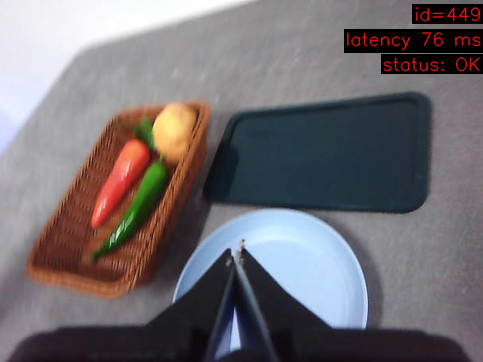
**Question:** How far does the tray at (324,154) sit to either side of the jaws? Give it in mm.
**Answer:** Right by 108 mm

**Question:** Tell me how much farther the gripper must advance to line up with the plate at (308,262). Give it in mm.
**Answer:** ~204 mm

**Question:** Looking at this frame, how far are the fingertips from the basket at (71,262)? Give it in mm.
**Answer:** ~399 mm

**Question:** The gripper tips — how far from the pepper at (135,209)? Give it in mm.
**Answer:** ~353 mm

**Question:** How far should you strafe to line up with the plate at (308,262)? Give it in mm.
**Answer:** Right by 77 mm

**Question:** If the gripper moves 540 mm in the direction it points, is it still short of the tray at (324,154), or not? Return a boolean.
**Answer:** False

